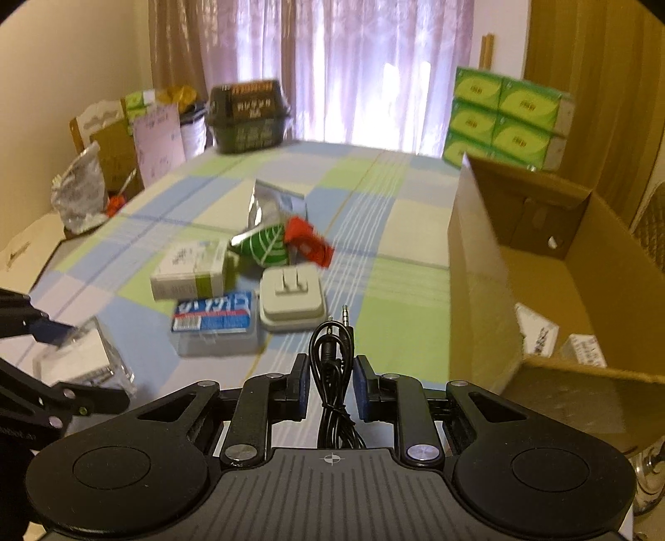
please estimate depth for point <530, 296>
34.0cm.
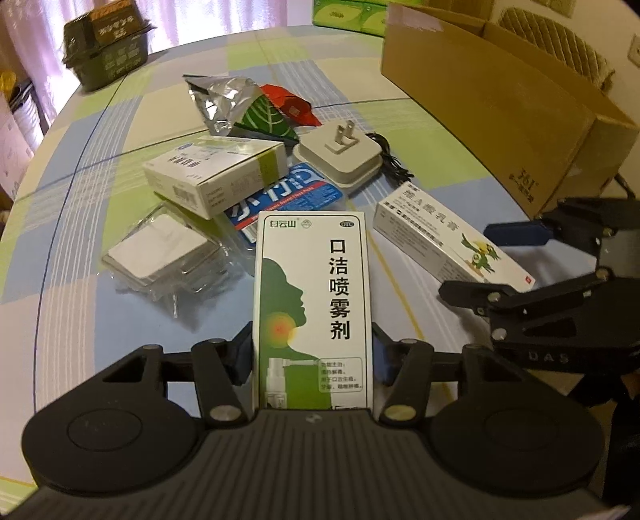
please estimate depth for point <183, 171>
18.9cm.
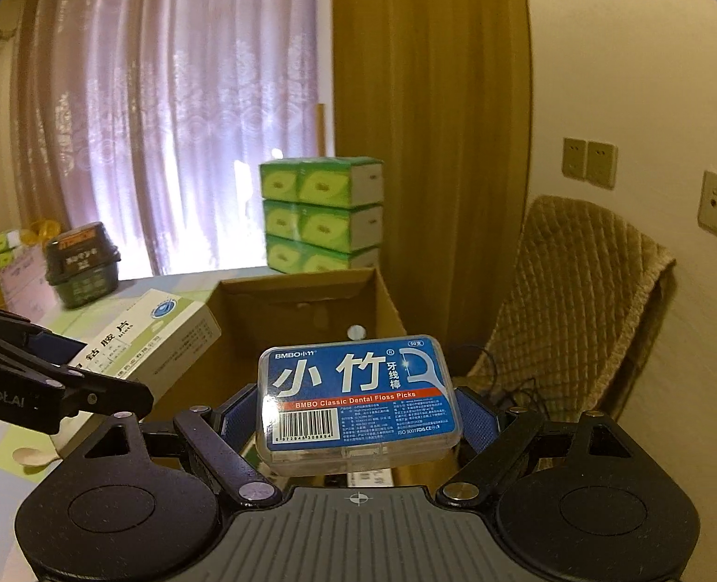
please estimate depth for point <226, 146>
144.4cm.
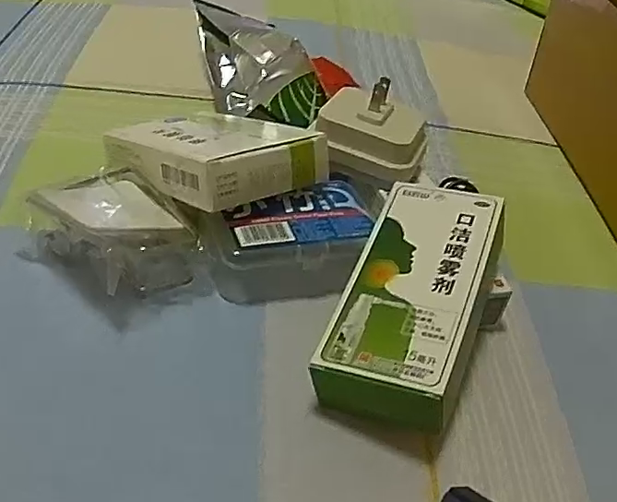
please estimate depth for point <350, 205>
35.9cm.
